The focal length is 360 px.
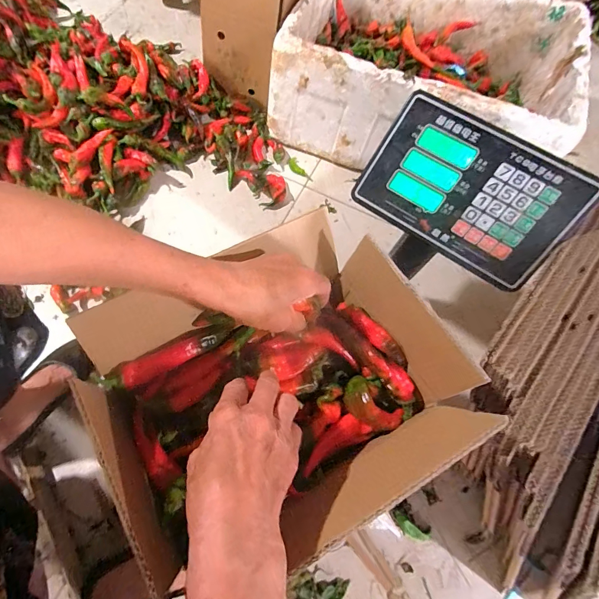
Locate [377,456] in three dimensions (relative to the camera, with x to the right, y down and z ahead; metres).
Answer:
(0.068, 0.145, 0.350)

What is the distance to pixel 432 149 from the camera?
1.522 ft

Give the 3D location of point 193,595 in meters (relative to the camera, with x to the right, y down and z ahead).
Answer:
(-0.060, 0.162, 0.196)

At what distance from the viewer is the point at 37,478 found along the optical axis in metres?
0.540

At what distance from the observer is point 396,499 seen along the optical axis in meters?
0.278

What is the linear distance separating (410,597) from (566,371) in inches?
16.28

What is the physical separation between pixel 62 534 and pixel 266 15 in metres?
1.024

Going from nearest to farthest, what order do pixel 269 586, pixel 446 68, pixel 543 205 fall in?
pixel 269 586
pixel 543 205
pixel 446 68

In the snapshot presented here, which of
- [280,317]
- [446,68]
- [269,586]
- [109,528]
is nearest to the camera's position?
[269,586]

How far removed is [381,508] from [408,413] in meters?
0.159

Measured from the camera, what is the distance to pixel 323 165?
0.889 m

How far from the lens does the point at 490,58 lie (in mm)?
962

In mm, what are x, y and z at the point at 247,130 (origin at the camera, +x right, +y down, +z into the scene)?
(-138, -422, 889)

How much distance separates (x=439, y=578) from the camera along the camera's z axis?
1.905ft

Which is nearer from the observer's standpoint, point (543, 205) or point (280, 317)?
point (280, 317)

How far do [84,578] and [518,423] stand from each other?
57.7cm

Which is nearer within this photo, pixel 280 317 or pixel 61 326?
pixel 280 317

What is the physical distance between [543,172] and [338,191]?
46.0cm

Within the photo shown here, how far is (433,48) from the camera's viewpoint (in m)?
0.912

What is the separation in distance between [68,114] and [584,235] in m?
0.884

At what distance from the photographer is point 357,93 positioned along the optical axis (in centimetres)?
71.9

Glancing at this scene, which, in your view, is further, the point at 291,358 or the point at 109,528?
the point at 109,528

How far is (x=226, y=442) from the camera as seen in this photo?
249 millimetres
